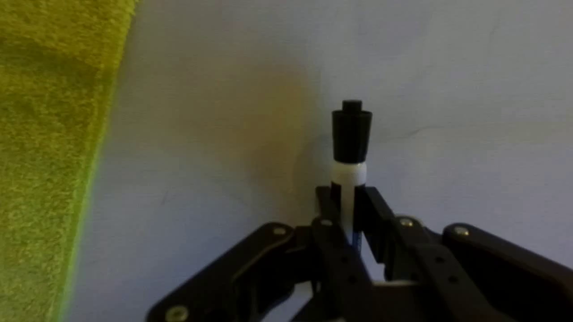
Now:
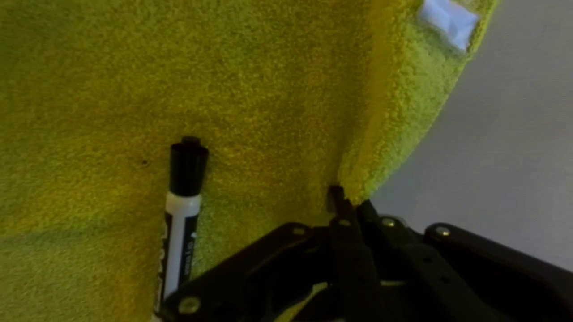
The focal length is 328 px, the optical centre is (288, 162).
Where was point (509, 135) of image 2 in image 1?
[249, 36]
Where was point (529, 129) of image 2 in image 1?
[270, 35]
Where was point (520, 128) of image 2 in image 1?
[261, 31]
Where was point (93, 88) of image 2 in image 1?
out of view
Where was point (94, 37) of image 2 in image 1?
out of view
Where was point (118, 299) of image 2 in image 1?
out of view
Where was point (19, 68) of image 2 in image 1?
out of view
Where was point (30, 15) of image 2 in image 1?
out of view
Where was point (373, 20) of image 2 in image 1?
out of view
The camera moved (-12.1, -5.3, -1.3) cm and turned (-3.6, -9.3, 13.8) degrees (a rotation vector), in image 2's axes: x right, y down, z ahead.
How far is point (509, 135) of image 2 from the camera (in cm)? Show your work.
In image 1: (249, 36)
Lens distortion: small
Without the rotation = (249, 36) rotated by (3.6, 9.3, -13.8) degrees = (270, 21)
Parallax in x = 270 - 509 = -239 px
Pixels from centre = 270 - 288 = -18 px
Depth = (focal length * move right - pixels from centre * move ahead) / parallax = (328 * (-12.1) - (-18) * (-1.3)) / (-239) = (-3968.8 - 23.4) / (-239) = -3992.2 / (-239) = 16.7 cm
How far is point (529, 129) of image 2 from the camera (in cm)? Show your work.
In image 1: (270, 35)
Lens distortion: small
Without the rotation = (270, 35) rotated by (3.6, 9.3, -13.8) degrees = (290, 13)
Parallax in x = 290 - 529 = -239 px
Pixels from centre = 290 - 288 = 2 px
Depth = (focal length * move right - pixels from centre * move ahead) / parallax = (328 * (-12.1) - 2 * (-1.3)) / (-239) = (-3968.8 - (-2.6)) / (-239) = -3966.2 / (-239) = 16.6 cm
